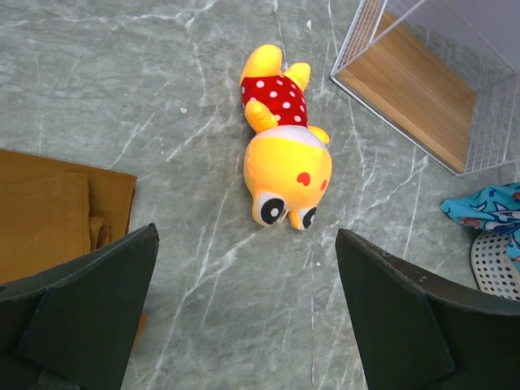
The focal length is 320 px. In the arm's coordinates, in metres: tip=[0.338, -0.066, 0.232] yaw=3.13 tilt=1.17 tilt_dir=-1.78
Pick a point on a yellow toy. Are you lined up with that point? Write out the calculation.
Yellow toy: pixel (288, 162)
Where the gripper would land if lowered vertically: (168, 256)
Offset right in the picture ≈ 0.095 m
Offset up in the picture ≈ 0.093 m
Picture right, in the arm's axes = (cos(yaw), sin(yaw)) = (cos(3.13), sin(3.13)) = (-1.000, 0.012)
Picture up, in the arm's axes = (-sin(yaw), cos(yaw)) = (-0.012, -1.000)
Move = offset right × picture right + offset up × picture up = 0.095 × (-1.000, 0.012) + 0.093 × (-0.012, -1.000) = (-0.096, -0.092) m
Target = tip + move = (0.338, -0.066) + (-0.096, -0.092) = (0.242, -0.158) m
Distance to move = √((-0.096)² + (-0.092)²) = 0.133 m
Lined up (within 0.02 m)? 0.133 ≥ 0.02, so no
